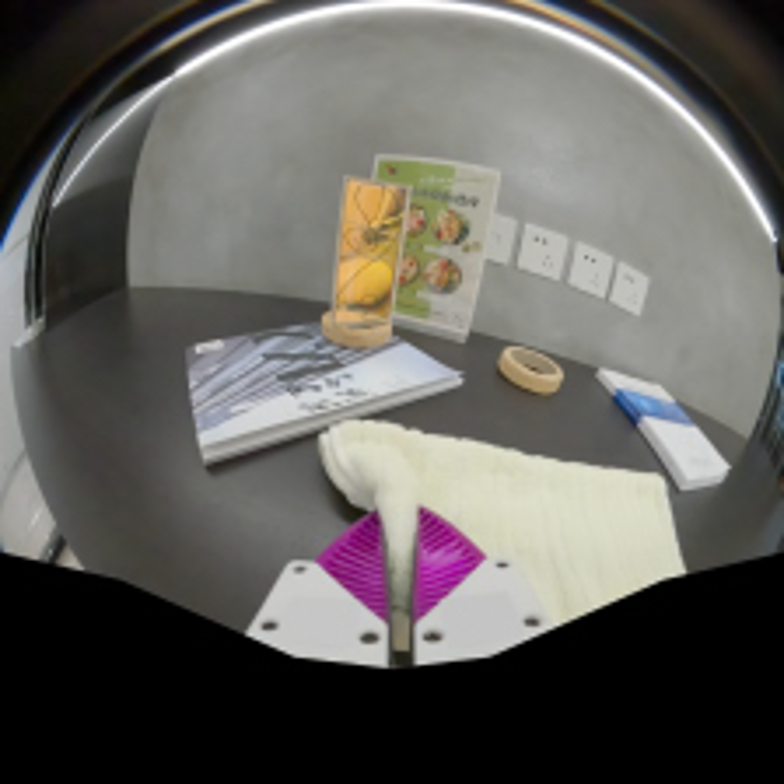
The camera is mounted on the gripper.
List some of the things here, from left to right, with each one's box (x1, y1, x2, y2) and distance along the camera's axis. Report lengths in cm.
- magazine: [186, 322, 462, 466], 31.6 cm
- tan tape roll: [322, 312, 392, 350], 40.4 cm
- magazine: [374, 154, 500, 340], 42.2 cm
- white wall socket: [486, 214, 518, 266], 46.7 cm
- tan tape roll: [497, 346, 564, 396], 39.0 cm
- white wall socket: [518, 224, 567, 280], 46.4 cm
- white wall socket: [567, 242, 612, 298], 45.4 cm
- white wall socket: [609, 262, 651, 315], 43.6 cm

